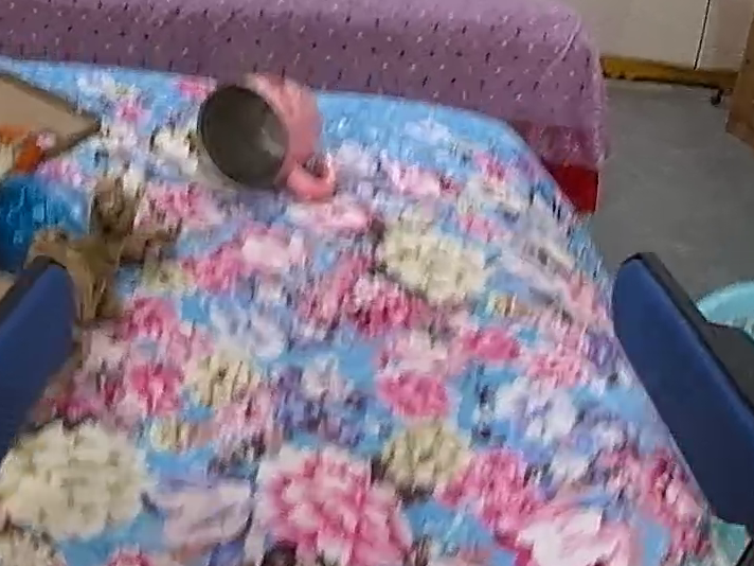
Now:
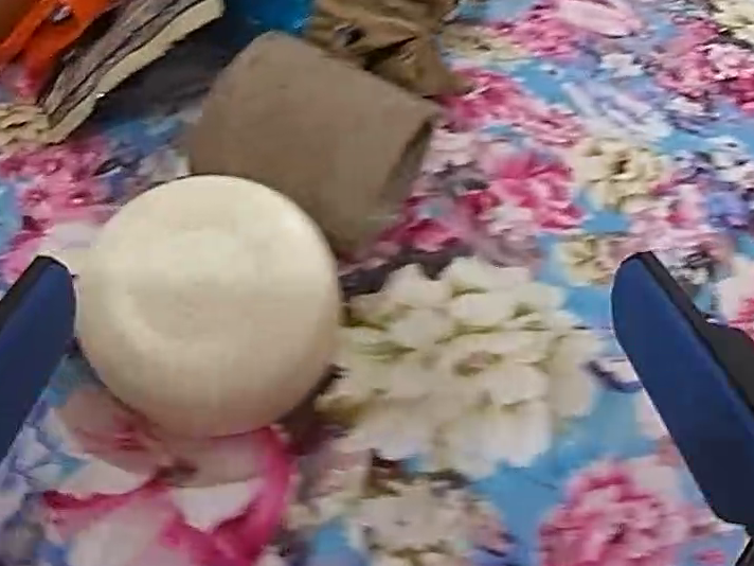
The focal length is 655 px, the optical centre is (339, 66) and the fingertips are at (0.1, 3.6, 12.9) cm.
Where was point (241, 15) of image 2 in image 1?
out of view
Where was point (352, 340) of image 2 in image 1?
[11, 458]
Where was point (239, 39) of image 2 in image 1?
out of view
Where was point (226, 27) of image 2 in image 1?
out of view
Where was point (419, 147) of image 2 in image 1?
[76, 354]
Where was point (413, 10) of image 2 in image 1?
[80, 265]
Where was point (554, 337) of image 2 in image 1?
[126, 475]
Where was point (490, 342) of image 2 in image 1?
[86, 471]
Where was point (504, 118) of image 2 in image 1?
[153, 334]
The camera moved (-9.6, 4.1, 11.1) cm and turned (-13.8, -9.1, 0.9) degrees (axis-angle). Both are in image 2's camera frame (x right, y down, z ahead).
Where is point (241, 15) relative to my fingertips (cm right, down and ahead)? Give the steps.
Match in image 1: out of view, so can't triangulate
Depth by eye ≈ 23.1 cm
Right of the camera = (x − centre x) × depth / focal length = (241 − 339) × 23.1 / 655 = -3.5 cm
Down from the camera = (y − centre y) × depth / focal length = (15 − 66) × 23.1 / 655 = -1.8 cm
Offset = (right, down, depth) − fingertips = (-3.5, -1.8, 23.1) − (0.1, 3.6, 12.9) = (-3.6, -5.4, 10.2) cm
Is that point where the fingertips would close? no
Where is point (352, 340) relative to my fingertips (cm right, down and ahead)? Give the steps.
Match in image 1: (11, 458)
Lens distortion: too large to triangulate
Depth by eye ≈ 14.2 cm
Right of the camera ≈ 0.3 cm
Down from the camera ≈ 6.3 cm
Offset = (right, down, depth) − fingertips = (0.3, 6.3, 14.2) − (0.1, 3.6, 12.9) = (0.2, 2.7, 1.3) cm
Is that point where the fingertips would close? no
